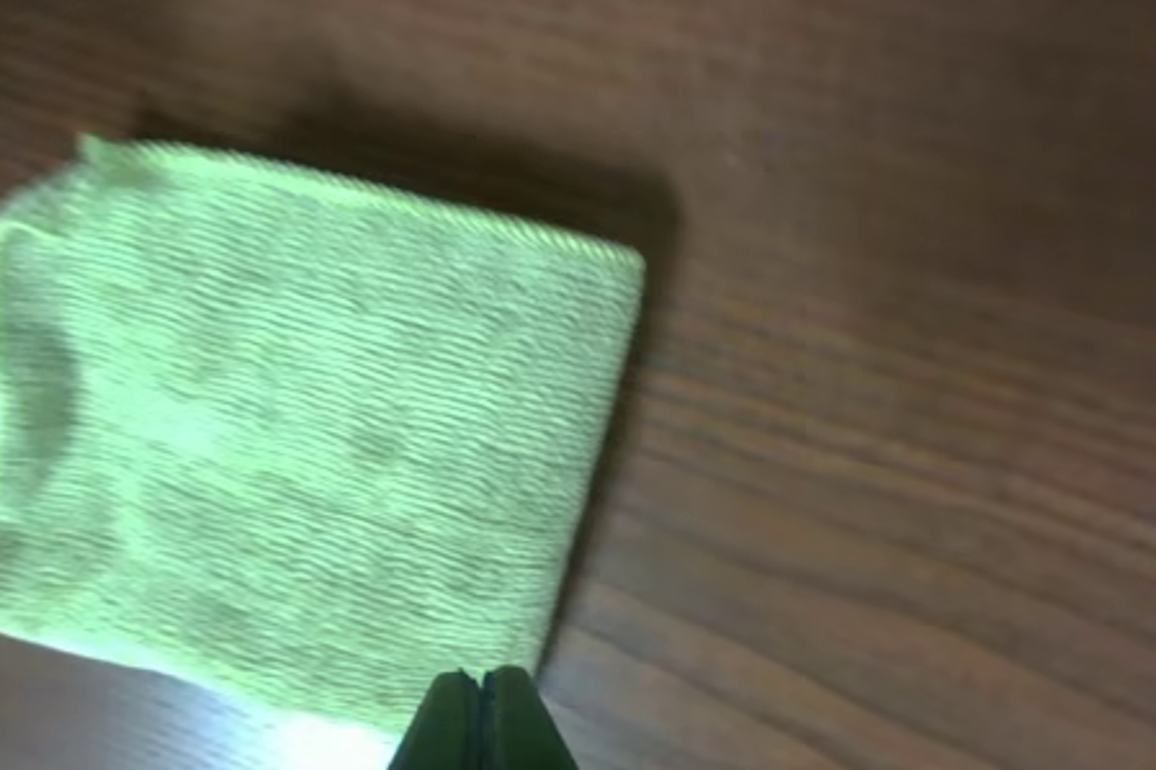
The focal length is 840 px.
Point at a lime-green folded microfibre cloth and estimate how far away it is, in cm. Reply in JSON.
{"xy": [284, 506], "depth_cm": 18.8}
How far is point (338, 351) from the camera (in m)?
0.18
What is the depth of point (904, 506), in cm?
18.9
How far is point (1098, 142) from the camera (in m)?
0.17
